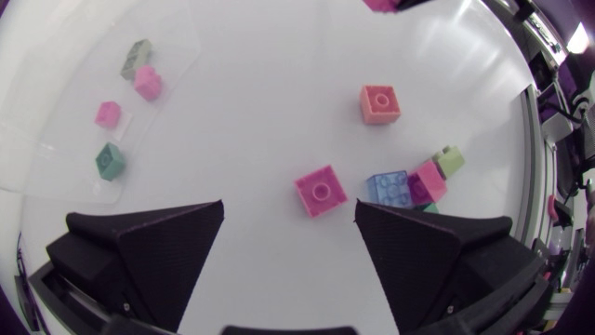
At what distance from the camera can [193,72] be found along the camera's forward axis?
0.227 metres

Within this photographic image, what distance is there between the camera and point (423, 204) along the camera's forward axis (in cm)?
14.7

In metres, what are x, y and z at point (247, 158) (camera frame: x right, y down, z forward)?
(-0.037, 0.006, 0.188)

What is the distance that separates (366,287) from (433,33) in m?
0.355

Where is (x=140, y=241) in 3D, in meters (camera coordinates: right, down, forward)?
(-0.041, 0.025, 0.044)

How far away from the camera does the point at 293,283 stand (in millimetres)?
151

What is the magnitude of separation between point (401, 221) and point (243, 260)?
0.143 m

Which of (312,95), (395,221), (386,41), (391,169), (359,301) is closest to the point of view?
(395,221)

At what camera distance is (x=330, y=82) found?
0.209 m

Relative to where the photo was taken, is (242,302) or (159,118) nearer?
(242,302)

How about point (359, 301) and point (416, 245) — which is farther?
point (359, 301)

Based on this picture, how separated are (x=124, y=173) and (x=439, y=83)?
396mm

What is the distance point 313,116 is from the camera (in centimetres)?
19.7

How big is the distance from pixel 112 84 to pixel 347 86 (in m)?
0.347

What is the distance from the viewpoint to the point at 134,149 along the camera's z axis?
0.657ft

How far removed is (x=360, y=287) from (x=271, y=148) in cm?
14.8

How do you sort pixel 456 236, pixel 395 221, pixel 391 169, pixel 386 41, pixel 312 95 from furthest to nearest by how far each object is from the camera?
pixel 386 41 → pixel 312 95 → pixel 391 169 → pixel 395 221 → pixel 456 236

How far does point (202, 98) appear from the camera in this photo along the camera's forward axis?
213 mm

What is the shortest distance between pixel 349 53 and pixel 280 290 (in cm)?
25.5

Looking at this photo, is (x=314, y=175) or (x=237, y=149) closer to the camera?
(x=314, y=175)

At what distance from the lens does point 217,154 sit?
19.1 centimetres

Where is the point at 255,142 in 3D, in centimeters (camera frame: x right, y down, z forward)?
(-3.1, -0.8, 19.3)

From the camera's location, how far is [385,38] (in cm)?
22.9
